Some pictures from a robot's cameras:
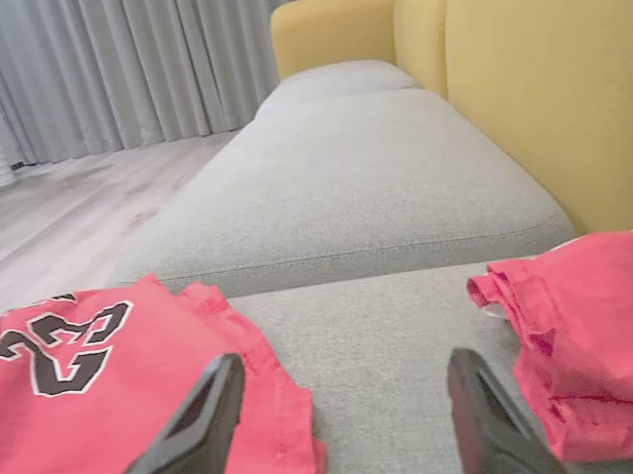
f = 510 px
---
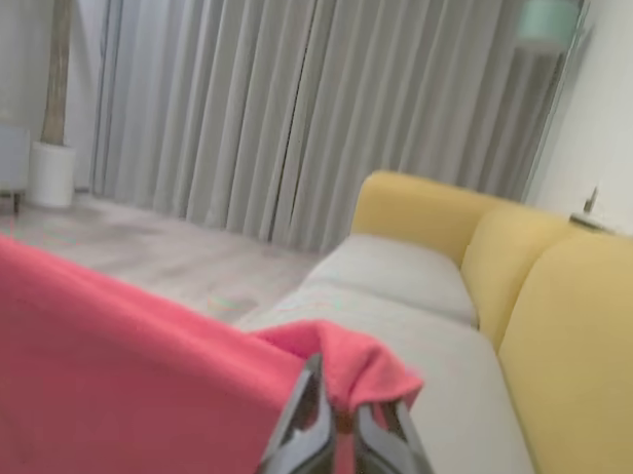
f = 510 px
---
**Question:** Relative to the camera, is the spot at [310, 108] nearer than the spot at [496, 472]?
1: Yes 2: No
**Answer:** 2

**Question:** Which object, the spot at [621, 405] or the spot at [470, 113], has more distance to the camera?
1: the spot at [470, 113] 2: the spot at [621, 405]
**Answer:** 1

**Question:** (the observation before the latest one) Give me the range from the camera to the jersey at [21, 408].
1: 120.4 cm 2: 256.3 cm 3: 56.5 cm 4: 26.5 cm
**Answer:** 4

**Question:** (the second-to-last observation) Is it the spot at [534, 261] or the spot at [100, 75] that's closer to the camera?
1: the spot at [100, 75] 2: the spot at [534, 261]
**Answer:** 2

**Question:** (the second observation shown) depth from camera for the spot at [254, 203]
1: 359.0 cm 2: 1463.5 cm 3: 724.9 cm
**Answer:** 1

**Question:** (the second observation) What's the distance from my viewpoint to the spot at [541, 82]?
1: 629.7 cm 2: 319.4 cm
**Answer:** 2

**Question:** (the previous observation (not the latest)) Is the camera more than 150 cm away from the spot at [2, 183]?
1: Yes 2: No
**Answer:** 1

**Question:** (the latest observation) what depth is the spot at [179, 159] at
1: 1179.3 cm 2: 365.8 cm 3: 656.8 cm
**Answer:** 2

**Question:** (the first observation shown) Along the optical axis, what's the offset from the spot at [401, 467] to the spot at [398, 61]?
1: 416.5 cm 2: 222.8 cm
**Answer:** 2

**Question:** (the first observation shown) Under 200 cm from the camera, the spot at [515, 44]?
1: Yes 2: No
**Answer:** 1

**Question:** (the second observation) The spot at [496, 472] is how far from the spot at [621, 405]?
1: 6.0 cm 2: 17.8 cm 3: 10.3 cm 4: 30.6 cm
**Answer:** 2

